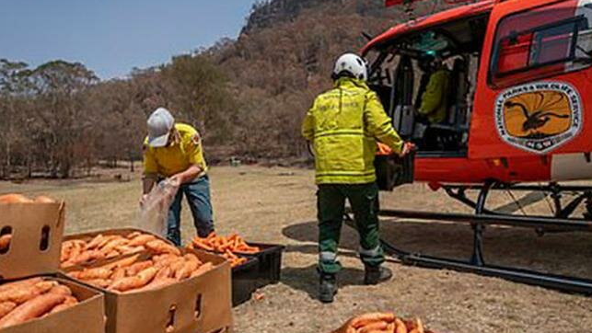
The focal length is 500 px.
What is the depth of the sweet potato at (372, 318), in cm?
290.8
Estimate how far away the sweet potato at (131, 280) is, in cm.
240.8
